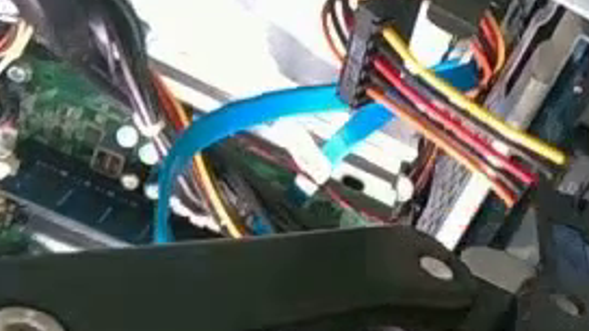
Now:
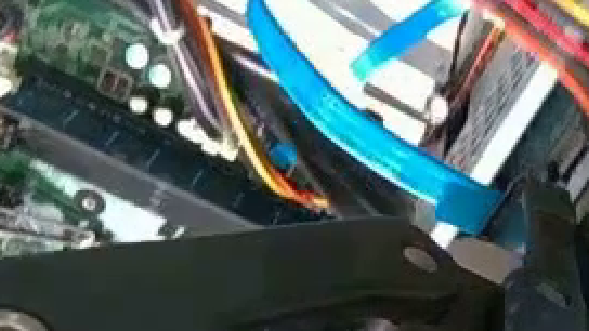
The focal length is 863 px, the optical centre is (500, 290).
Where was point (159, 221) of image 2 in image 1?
hidden
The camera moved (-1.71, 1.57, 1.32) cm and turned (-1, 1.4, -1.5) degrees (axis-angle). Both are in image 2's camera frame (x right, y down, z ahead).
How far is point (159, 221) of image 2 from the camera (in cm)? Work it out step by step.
In image 1: hidden, so can't triangulate
Depth ≈ 34.2 cm
